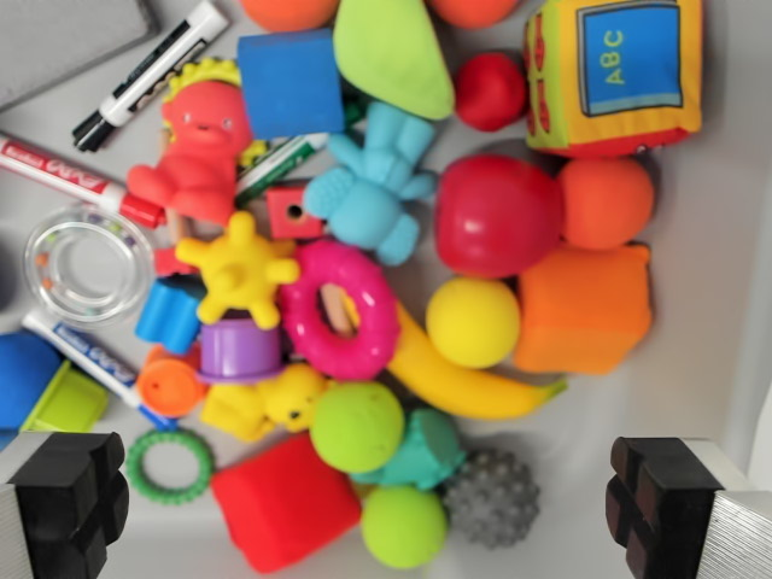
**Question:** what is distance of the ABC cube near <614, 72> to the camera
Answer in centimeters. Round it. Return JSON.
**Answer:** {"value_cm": 32}

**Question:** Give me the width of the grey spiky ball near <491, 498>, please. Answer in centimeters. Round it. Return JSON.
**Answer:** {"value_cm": 6}

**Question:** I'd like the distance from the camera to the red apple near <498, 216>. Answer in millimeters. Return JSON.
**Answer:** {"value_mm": 344}

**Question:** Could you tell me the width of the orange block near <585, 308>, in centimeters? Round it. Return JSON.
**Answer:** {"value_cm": 8}

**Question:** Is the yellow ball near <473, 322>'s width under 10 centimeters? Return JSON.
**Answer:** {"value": true}

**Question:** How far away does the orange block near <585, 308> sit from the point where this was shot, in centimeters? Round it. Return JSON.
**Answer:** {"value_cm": 39}

